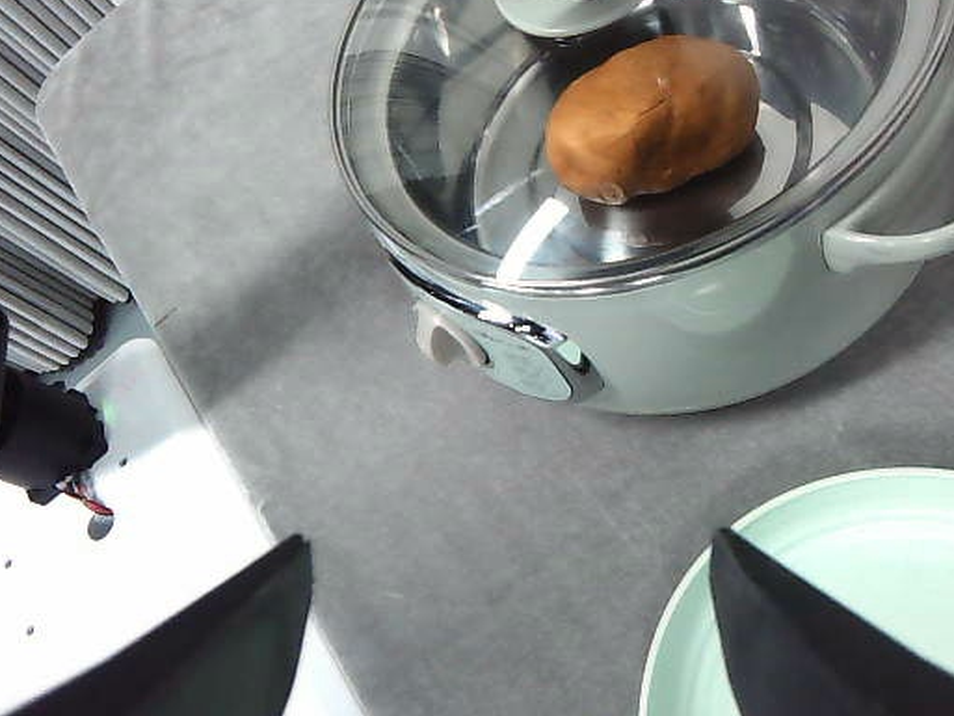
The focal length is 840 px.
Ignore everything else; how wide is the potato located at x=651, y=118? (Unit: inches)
I'd estimate 2.5 in.
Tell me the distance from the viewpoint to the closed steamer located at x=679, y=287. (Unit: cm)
Estimated at 27.9 cm.
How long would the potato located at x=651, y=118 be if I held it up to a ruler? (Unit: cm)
I'd guess 9.4 cm.
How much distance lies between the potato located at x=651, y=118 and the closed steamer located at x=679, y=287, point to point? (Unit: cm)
Close to 9.8 cm.
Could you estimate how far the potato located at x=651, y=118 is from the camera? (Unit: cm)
Around 34.3 cm.
